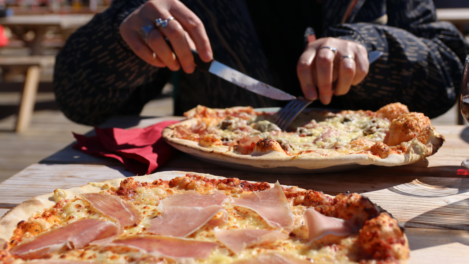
Looking through the camera, the prosciutto slice at (x=66, y=238) is about 13.2 inches away.
Seen from the camera, the pizza at (x=306, y=138) lies at a depth of 19.8 inches.
From where the picture was taken, the spot at (x=224, y=40) is about 29.9 inches away.
In camera coordinates, the fork at (x=304, y=103) has a depth of 22.4 inches.
The spot at (x=159, y=53) lies at roughly 22.8 inches from the camera.
The spot at (x=416, y=6) has a depth from the camera of 29.9 inches.
